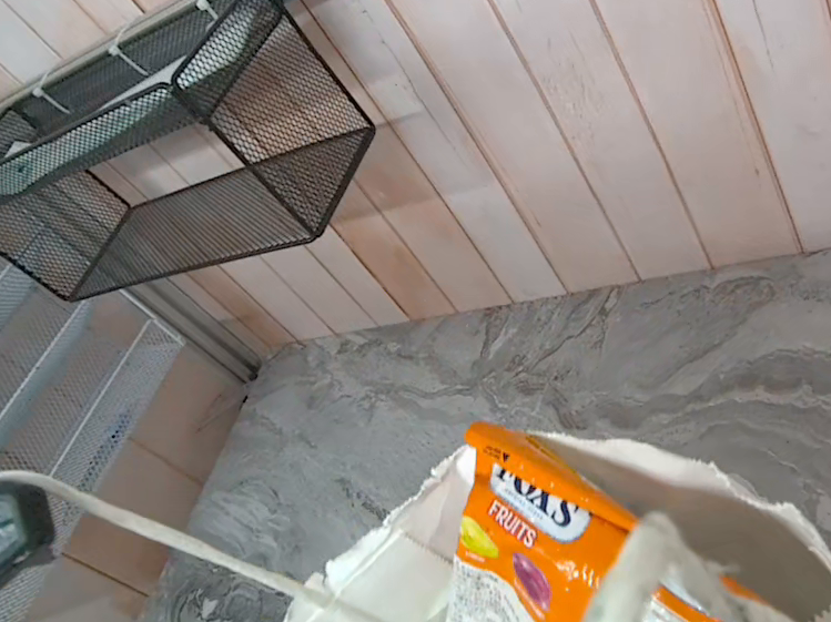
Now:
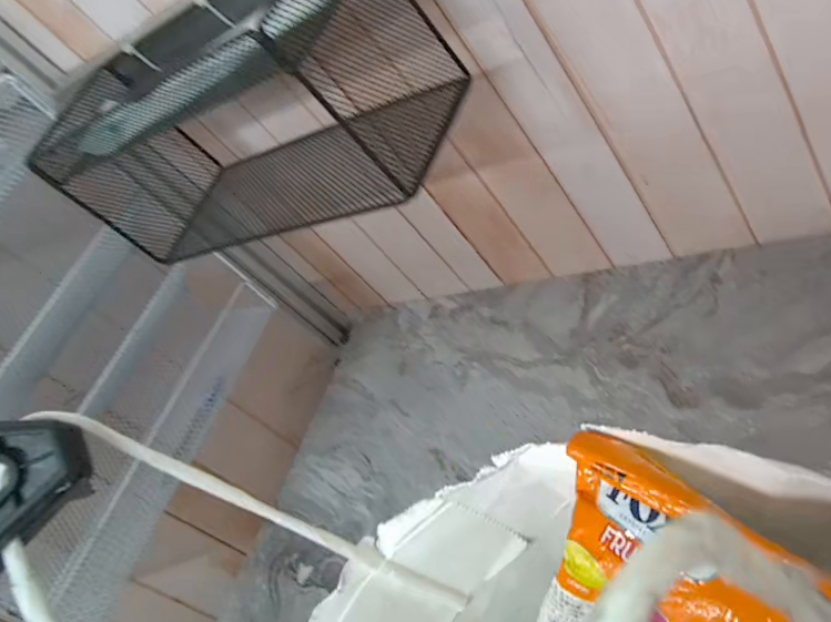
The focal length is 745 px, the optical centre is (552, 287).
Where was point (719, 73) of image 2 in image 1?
[599, 128]
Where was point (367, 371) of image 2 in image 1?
[275, 407]
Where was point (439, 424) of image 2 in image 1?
[346, 455]
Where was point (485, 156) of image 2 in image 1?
[390, 199]
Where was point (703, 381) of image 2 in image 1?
[591, 405]
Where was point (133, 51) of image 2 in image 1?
[42, 94]
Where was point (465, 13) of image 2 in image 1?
[370, 69]
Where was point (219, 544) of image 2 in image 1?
[119, 586]
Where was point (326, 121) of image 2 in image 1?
[235, 164]
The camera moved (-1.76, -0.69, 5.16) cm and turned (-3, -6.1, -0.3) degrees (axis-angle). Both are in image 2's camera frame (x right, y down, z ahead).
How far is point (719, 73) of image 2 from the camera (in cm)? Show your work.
Same point in image 1: (599, 128)
Lens distortion: small, but non-square pixels can throw off triangulation
Depth by eye ≈ 52.9 cm
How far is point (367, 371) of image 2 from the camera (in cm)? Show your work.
Same point in image 1: (275, 407)
Lens distortion: small, but non-square pixels can throw off triangulation
Depth by eye ≈ 87.0 cm
